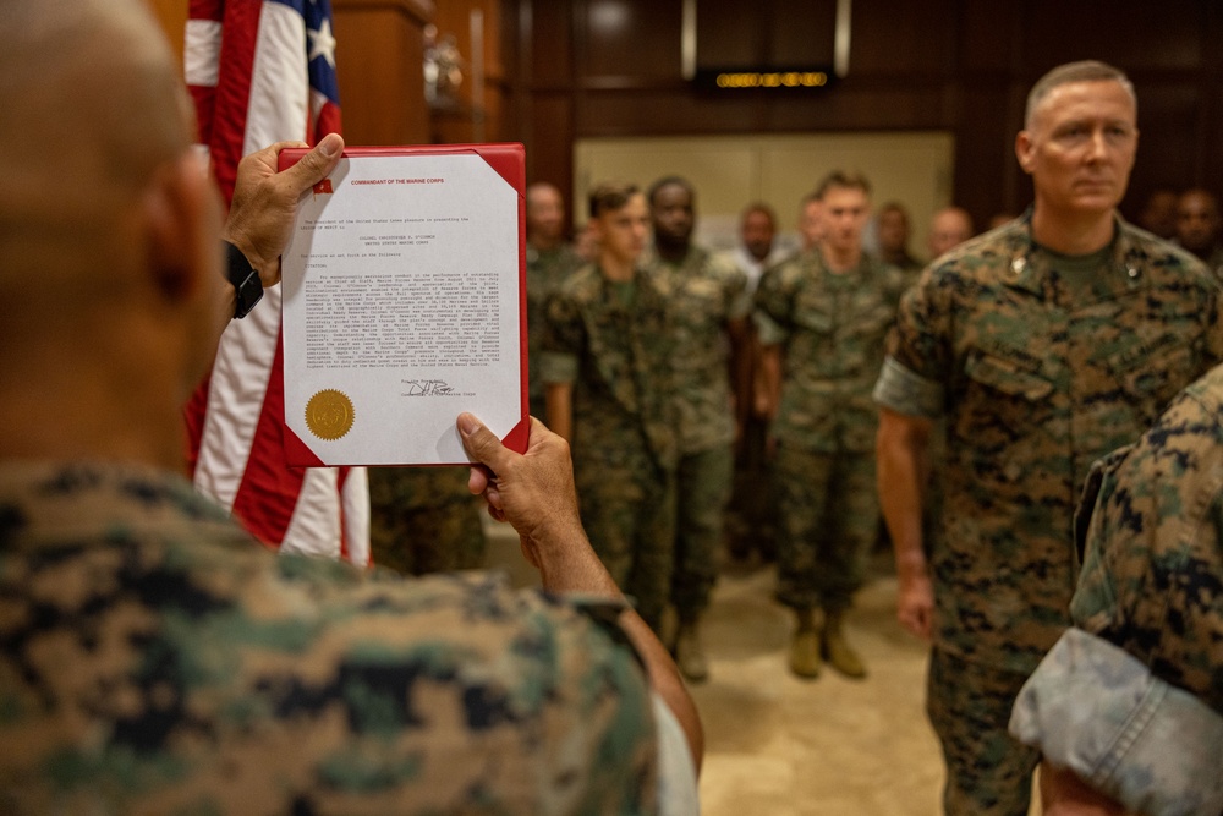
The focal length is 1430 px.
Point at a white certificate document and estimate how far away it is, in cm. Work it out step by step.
Location: (406, 307)
Endpoints: (367, 464), (443, 146)
Size in pixels = sqrt((443 - 367)**2 + (464 - 146)**2) = 327 px
True size ~ 30.4 cm
Distance from the camera = focal length * true size / size in pixels = 1430 * 30.4 / 327 = 132.9 cm
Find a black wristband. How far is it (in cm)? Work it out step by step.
Location: (242, 280)
Endpoints: (228, 241), (250, 312)
Size in pixels = sqrt((250 - 228)**2 + (312 - 241)**2) = 74 px
True size ~ 6.9 cm
Distance from the camera = focal length * true size / size in pixels = 1430 * 6.9 / 74 = 133.3 cm
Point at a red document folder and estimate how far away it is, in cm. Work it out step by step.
Location: (379, 411)
Endpoints: (367, 463), (438, 147)
Size in pixels = sqrt((438 - 367)**2 + (463 - 147)**2) = 324 px
True size ~ 30.2 cm
Distance from the camera = focal length * true size / size in pixels = 1430 * 30.2 / 324 = 133.3 cm
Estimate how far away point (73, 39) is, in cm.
90.2
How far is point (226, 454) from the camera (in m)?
1.757
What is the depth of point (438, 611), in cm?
95.1
